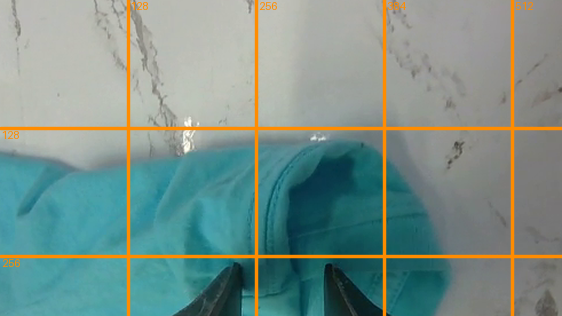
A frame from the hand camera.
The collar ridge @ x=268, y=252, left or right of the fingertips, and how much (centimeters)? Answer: left 0.4 centimetres
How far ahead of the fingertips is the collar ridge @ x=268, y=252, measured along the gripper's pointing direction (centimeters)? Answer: 0.7 centimetres
